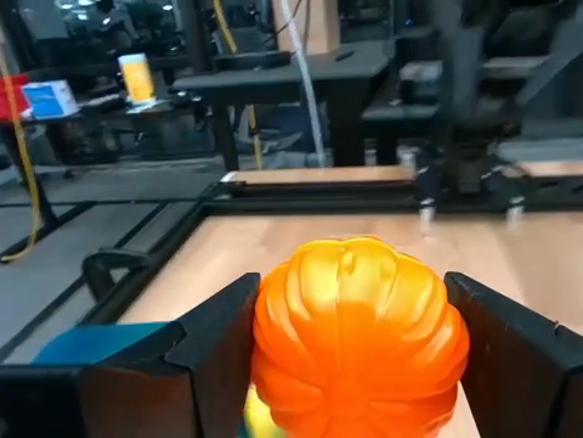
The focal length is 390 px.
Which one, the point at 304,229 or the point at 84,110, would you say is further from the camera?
the point at 84,110

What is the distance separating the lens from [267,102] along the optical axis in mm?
853

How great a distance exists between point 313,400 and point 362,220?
1.455ft

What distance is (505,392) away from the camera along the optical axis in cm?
7.1

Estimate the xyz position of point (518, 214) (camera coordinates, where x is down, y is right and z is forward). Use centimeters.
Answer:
(-0.5, 27.5, 45.7)

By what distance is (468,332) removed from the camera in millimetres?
84

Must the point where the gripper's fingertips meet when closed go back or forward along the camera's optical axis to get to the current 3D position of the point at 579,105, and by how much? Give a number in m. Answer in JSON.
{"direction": "forward", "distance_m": 0.125}

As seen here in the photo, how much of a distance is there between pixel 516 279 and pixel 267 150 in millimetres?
2151

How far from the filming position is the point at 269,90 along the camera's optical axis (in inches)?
32.86

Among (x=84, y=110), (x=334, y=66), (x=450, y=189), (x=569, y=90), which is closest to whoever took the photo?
(x=569, y=90)

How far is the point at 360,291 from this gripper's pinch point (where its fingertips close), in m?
0.031

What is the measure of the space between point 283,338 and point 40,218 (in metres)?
2.860

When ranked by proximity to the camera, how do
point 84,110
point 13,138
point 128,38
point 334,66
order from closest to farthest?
point 334,66 < point 84,110 < point 13,138 < point 128,38

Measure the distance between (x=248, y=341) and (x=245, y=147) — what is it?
239.4cm

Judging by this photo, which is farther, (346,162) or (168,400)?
(346,162)

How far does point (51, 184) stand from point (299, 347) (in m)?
3.834

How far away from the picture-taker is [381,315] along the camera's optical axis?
7.6 centimetres

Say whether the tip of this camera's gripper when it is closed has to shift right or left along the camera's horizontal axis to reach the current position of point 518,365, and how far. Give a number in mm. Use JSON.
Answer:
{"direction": "right", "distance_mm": 23}

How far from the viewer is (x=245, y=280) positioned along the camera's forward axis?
0.099 meters

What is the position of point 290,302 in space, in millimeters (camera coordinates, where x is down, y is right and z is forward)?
(17, 0, 81)

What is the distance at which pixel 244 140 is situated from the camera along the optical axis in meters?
2.423

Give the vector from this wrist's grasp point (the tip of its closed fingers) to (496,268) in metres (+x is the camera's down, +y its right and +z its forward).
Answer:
(0.030, 0.191, 0.277)

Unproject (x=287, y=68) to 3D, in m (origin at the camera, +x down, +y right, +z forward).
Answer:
(-0.325, -0.008, 0.856)

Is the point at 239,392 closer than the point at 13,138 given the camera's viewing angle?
Yes

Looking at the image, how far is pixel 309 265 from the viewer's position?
85mm

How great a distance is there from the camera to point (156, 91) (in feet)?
6.290

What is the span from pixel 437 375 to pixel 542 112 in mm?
202
